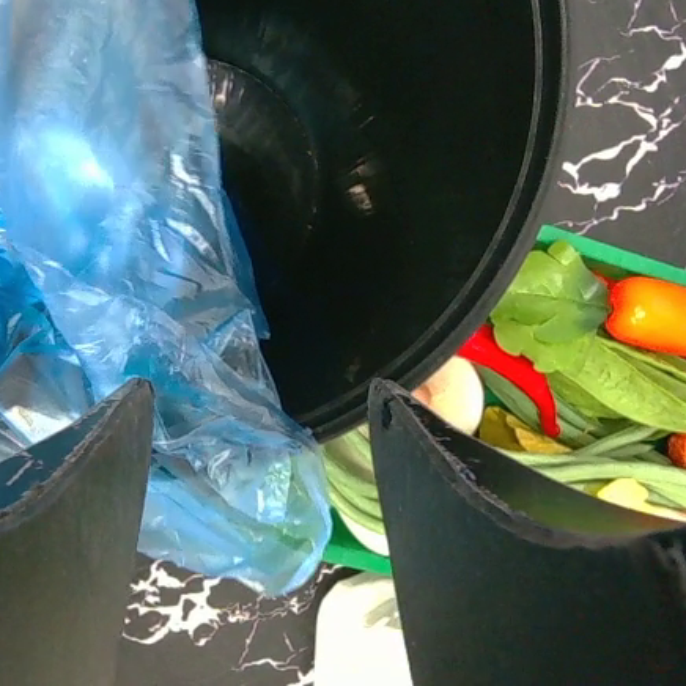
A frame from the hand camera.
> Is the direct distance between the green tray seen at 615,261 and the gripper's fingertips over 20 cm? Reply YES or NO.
YES
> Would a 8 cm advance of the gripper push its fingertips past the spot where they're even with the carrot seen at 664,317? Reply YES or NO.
NO
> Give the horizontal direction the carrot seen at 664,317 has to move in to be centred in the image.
left
